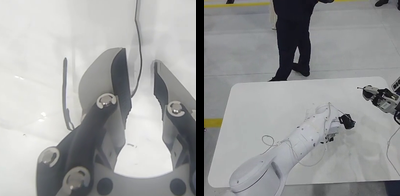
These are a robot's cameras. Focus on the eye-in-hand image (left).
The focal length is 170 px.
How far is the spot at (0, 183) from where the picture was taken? Looks like 37.6 centimeters.
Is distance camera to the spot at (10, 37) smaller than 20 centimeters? Yes
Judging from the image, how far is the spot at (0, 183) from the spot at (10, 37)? Around 33.0 centimeters.
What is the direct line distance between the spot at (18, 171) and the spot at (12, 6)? About 27.3 centimeters, straight-line.
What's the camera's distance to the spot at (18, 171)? The depth is 31.8 centimeters.
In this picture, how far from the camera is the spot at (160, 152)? Approximately 19.5 centimeters.
